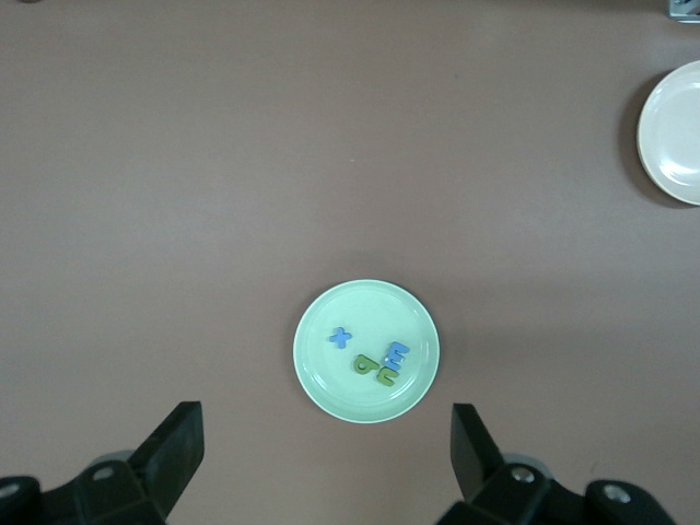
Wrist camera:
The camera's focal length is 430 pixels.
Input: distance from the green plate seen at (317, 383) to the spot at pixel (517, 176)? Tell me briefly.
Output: Looks like 16 inches.
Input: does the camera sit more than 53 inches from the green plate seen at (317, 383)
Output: No.
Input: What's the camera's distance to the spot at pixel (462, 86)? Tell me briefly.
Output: 23 inches or so.
